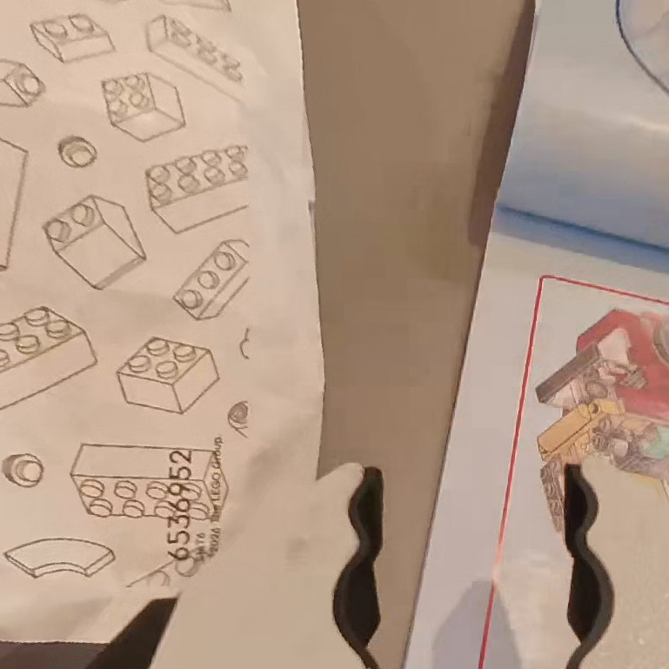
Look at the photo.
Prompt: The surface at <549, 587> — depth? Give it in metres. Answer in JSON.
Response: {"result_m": 0.168}

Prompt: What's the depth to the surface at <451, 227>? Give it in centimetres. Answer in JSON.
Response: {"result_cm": 24.3}

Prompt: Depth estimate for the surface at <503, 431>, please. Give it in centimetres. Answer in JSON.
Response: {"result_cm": 19.6}

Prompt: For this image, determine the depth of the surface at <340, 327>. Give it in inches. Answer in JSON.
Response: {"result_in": 8.7}

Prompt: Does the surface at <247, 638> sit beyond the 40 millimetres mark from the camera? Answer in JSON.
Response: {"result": true}

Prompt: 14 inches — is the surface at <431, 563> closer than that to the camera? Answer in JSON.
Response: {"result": true}

